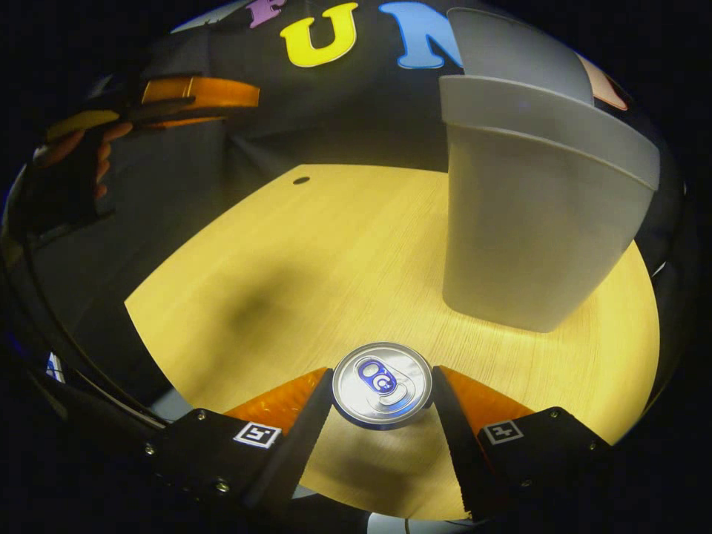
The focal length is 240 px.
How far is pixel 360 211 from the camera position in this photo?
491 millimetres

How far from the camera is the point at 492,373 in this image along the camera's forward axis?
21.3 cm

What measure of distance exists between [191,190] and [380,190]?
2.748 ft

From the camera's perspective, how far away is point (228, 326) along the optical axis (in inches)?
13.44

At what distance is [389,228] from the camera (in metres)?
0.433

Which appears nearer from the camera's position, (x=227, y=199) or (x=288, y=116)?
(x=288, y=116)

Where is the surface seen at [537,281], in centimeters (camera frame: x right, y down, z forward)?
(17.7, 1.5, 18.5)

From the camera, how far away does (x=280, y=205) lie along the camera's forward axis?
1.927 ft

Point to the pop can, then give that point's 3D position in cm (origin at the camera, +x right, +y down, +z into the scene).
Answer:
(382, 383), at (1.4, 7.7, 12.3)

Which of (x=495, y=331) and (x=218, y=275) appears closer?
(x=495, y=331)

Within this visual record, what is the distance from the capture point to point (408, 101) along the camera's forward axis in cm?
44.9

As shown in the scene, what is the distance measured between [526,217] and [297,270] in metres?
0.346

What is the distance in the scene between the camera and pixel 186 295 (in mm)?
422

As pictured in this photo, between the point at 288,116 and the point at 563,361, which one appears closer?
the point at 563,361

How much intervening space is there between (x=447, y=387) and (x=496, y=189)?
0.160 metres

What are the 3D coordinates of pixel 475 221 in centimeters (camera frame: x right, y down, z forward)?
(10.2, -4.6, 18.4)

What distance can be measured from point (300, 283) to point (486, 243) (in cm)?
28.3

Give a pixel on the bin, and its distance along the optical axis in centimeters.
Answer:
(536, 208), 13.9 centimeters

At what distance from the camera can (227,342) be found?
0.319 m
